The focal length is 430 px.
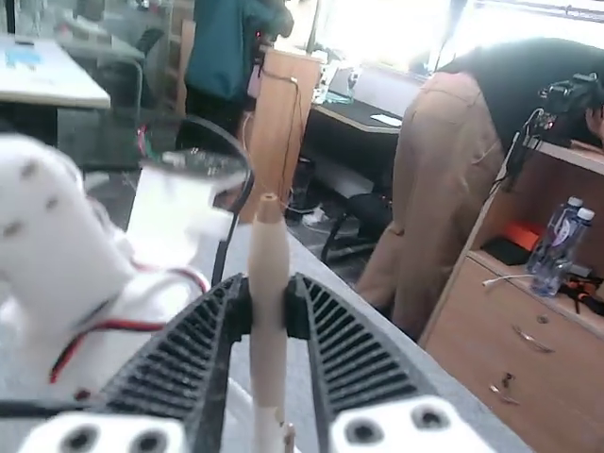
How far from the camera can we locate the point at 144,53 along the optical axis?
2518 millimetres

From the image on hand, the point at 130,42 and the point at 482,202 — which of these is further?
the point at 130,42

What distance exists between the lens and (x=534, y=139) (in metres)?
0.913

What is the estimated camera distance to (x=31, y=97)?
1.160m

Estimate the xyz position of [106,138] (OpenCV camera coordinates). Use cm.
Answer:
(-101.6, -44.3, 229.1)

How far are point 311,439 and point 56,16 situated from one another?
9.415 ft

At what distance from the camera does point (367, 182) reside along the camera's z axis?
2.007 m

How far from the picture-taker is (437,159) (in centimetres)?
105.6

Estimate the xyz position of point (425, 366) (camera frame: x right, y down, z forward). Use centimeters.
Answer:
(16.2, 18.3, 54.2)

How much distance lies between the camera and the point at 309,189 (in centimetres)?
216.6

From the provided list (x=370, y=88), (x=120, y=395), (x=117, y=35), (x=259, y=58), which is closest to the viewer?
(x=120, y=395)

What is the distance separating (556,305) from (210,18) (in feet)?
4.548

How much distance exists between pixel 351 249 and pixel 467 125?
37.87 inches

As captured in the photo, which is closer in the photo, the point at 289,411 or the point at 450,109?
the point at 289,411

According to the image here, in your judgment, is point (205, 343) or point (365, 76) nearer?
point (205, 343)

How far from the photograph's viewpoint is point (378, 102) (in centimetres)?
197.1

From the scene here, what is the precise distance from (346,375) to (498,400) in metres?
1.192

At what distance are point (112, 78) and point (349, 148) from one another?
1.518 meters

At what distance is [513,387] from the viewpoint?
3.474ft

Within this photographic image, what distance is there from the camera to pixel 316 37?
1.976 m

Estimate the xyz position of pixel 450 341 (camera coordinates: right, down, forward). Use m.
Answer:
(0.407, 0.317, 1.139)

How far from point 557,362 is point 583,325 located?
0.129 meters

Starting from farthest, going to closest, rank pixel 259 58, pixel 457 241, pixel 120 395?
pixel 259 58 > pixel 457 241 > pixel 120 395
